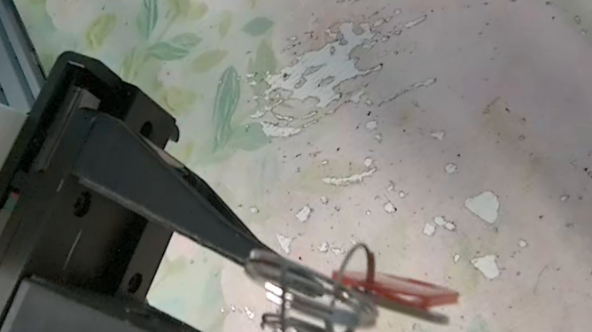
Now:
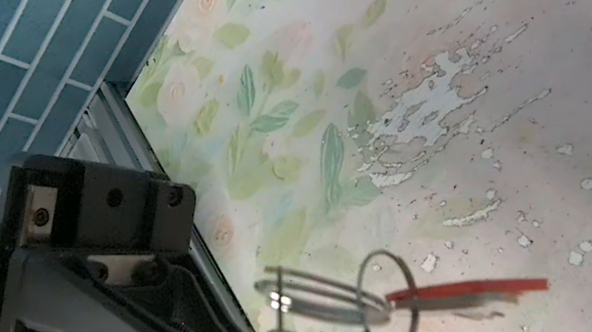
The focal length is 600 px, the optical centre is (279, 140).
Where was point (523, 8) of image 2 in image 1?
[425, 0]
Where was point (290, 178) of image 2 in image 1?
[182, 110]
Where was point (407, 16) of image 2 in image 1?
out of view
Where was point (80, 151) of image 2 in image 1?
out of view
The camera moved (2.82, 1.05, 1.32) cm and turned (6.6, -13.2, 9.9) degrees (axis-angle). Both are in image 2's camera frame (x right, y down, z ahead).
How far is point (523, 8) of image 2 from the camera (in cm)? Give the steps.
Same point in image 1: (425, 0)
Lens distortion: small, but non-square pixels can throw off triangulation
Estimated depth ≈ 39.7 cm
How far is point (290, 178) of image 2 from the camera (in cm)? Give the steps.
Same point in image 1: (182, 110)
Lens distortion: small
Without the rotation = (182, 110) rotated by (-6.6, 13.2, -9.9) degrees = (323, 184)
Disparity in x = 323 - 290 = 33 px
Pixels from centre = 323 - 279 = 44 px
Depth = (focal length × move right - pixels from centre × move ahead) / disparity = (600 × 2.82 - 44 × 1.32) / 33 = (1692 - 58.08) / 33 = 1633.92 / 33 = 49.5 cm
